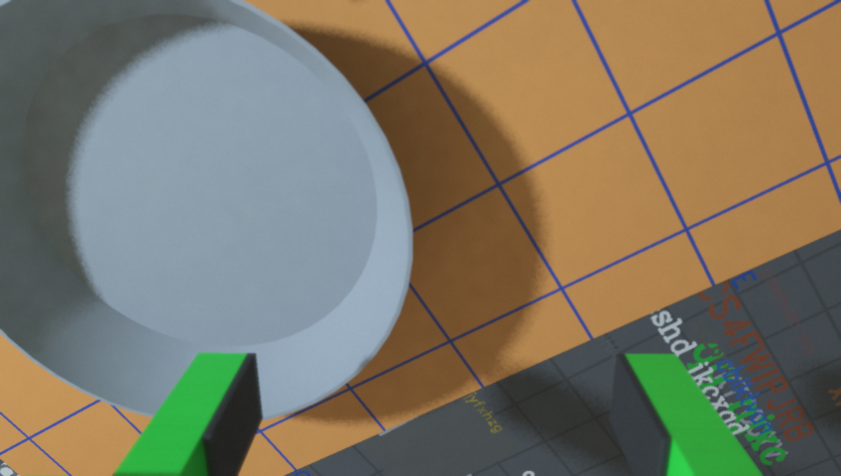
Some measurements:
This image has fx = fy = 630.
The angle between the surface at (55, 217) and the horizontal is 0°.
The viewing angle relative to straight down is 27°.
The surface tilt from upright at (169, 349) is 28°.
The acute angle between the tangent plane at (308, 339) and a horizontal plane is 62°.
